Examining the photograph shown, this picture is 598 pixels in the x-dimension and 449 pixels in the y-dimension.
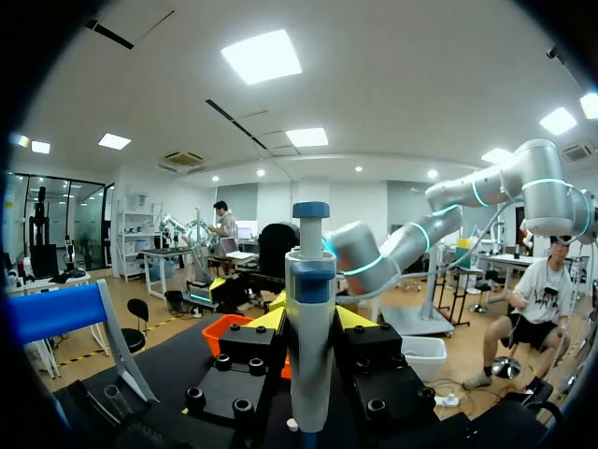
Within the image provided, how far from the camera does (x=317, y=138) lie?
2929mm

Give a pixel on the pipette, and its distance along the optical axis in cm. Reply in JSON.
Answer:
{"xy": [310, 355], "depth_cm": 8.8}

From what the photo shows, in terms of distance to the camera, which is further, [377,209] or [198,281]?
[377,209]

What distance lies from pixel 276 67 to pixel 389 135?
6.892 ft

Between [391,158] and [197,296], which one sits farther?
[391,158]

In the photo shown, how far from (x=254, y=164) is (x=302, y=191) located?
1.69m

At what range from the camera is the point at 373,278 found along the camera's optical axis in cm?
40.1

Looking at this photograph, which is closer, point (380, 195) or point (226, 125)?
point (226, 125)

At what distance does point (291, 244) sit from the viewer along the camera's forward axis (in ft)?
0.99

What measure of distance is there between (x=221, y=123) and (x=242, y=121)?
313mm

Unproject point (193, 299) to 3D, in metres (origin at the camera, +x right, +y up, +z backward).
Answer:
(-1.592, -0.917, -2.324)

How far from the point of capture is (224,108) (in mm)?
1963

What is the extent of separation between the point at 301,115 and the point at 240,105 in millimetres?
821

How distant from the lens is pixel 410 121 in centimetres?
217.3

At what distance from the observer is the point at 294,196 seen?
551.7 centimetres

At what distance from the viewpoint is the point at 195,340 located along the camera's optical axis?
50.3 centimetres

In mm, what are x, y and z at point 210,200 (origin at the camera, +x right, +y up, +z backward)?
(-3269, 1113, -6018)

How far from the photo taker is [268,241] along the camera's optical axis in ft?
1.02
